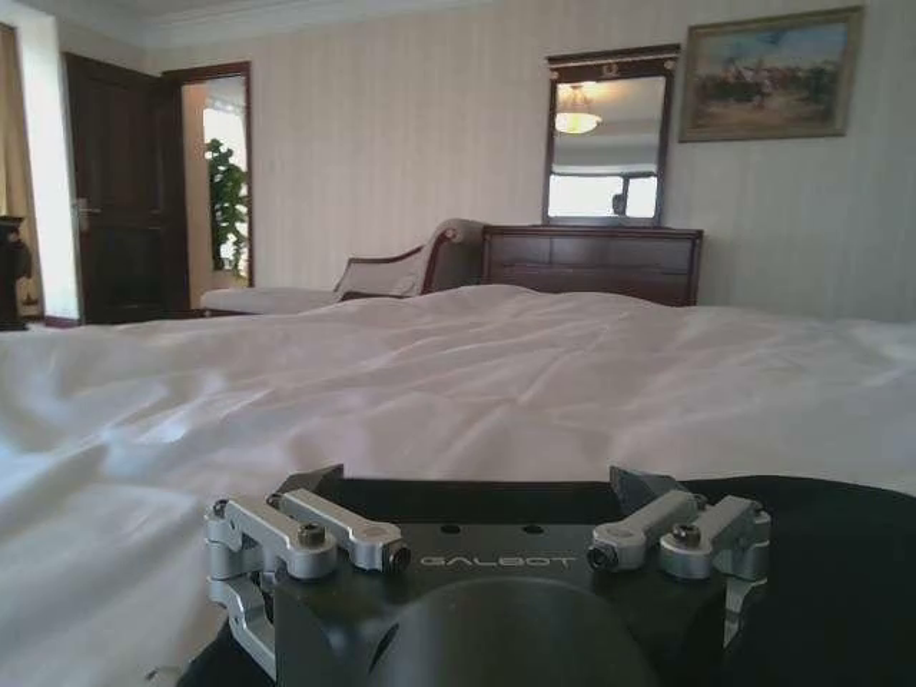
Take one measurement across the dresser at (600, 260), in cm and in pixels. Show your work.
Physical span: about 113.7 cm
Opposite edges: (484, 251), (699, 269)
Span in pixels = sqrt((699 - 484)^2 + (269 - 251)^2) = 216 px
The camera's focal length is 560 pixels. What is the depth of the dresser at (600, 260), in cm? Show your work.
Depth = focal length * physical span / span in pixels = 560 * 113.7 / 216 = 294.8 cm
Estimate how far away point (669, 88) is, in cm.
310.8
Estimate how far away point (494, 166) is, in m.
3.595
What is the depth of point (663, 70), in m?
3.090
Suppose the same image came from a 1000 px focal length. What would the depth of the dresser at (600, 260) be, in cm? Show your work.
Depth = focal length * physical span / span in pixels = 1000 * 113.7 / 216 = 526.4 cm
